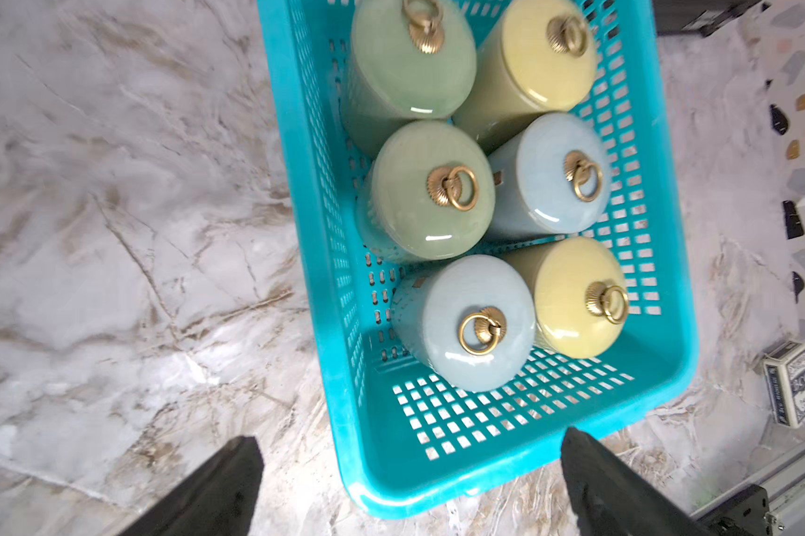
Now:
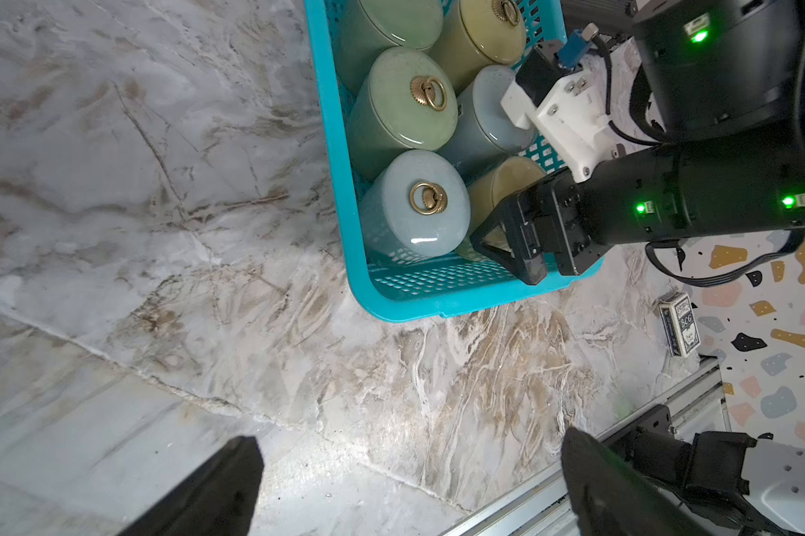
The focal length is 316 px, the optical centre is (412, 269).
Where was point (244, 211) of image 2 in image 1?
[243, 320]
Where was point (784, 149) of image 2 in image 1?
moved
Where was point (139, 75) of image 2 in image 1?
[120, 179]
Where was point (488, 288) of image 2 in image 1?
[529, 447]
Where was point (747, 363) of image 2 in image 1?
out of view
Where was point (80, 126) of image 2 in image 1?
[61, 250]
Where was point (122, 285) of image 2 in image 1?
[117, 421]
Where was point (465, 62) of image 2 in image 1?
[508, 109]
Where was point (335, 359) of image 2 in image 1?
hidden
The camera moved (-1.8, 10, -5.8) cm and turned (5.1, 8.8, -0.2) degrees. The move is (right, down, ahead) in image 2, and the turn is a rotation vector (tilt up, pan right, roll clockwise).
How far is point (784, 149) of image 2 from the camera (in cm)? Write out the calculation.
Match in image 1: it moved, so can't triangulate
Estimated depth ≈ 13.6 cm
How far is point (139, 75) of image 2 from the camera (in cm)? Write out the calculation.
Match in image 1: (120, 179)
Lens distortion: small, but non-square pixels can throw off triangulation
Estimated depth ≈ 24.3 cm
